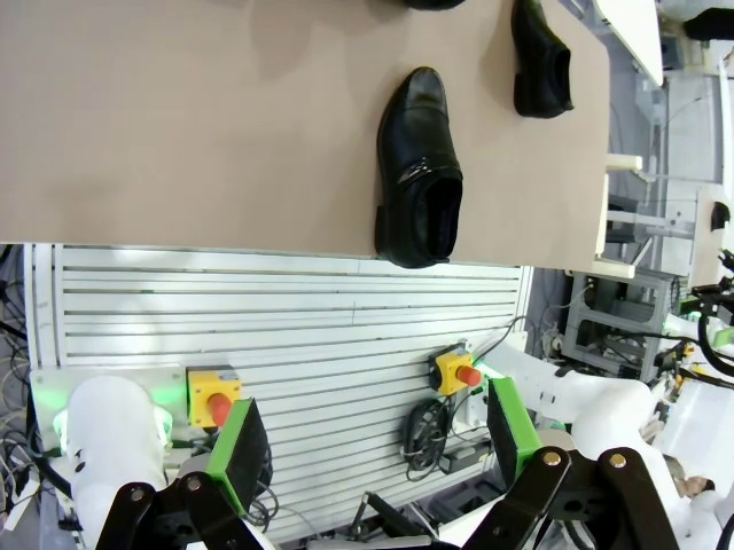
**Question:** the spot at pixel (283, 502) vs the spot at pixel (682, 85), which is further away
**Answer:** spot at pixel (682, 85)

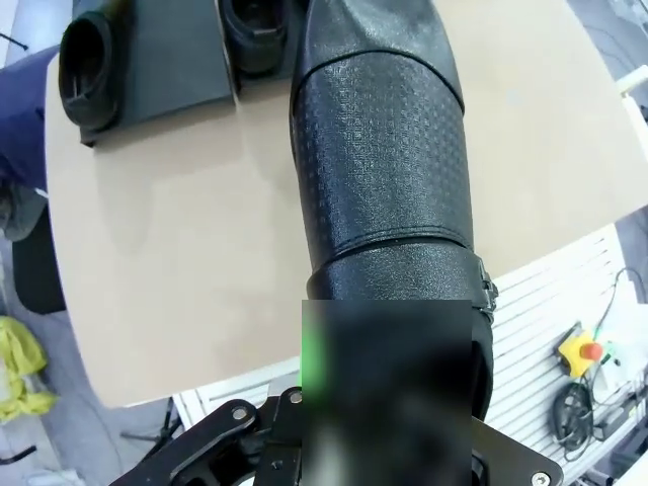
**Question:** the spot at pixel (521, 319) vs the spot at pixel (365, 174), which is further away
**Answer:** spot at pixel (521, 319)

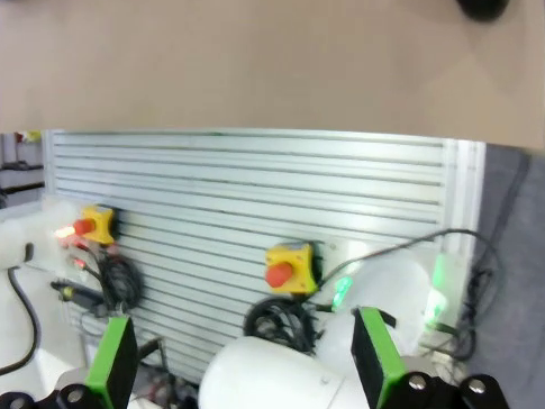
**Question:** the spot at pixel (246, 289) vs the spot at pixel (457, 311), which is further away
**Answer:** spot at pixel (246, 289)

